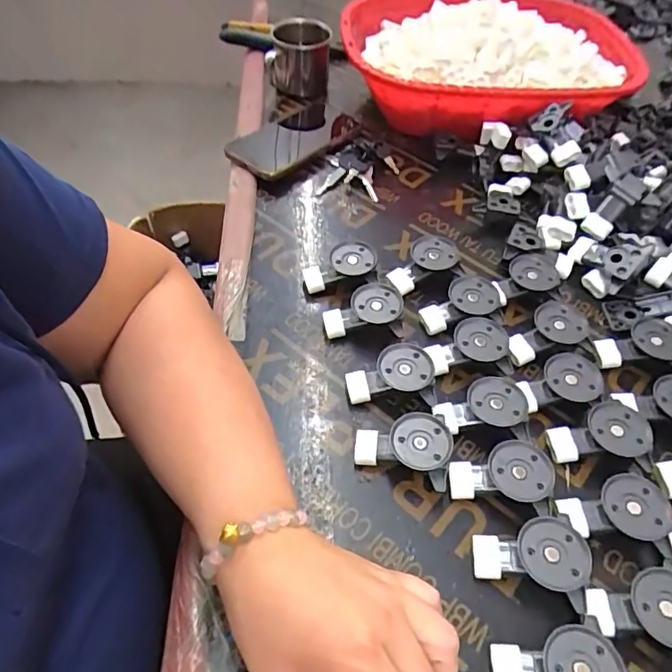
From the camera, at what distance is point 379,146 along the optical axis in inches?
23.14

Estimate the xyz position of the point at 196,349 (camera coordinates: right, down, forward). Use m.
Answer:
(-0.096, 0.009, 0.364)

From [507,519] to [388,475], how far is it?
0.281 ft

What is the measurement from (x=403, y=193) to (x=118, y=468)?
0.398 metres

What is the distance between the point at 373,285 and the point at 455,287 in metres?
0.072

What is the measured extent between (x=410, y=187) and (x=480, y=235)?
0.340 ft

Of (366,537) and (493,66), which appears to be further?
(493,66)

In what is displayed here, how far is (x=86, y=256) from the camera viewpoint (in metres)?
0.332

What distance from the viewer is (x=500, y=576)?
0.332m

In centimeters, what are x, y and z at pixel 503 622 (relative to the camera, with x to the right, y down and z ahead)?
(10.4, 17.7, 32.6)

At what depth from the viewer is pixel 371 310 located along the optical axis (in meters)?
0.443

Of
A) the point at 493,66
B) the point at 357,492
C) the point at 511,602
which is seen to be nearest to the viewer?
the point at 511,602

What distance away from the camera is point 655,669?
31.4 centimetres

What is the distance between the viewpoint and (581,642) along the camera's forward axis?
0.972 ft

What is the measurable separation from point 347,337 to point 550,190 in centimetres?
28.1

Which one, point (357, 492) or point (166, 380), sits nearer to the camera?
point (166, 380)

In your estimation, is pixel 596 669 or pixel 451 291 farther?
pixel 451 291

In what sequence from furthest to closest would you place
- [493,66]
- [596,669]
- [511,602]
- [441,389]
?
[493,66] > [441,389] > [511,602] > [596,669]

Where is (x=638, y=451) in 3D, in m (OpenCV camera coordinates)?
(0.213, 0.082, 0.372)

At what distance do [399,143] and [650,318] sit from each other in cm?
34.1

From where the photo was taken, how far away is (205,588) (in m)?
0.327

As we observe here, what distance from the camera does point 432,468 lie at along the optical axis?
0.361 metres

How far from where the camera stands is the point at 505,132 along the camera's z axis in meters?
0.544
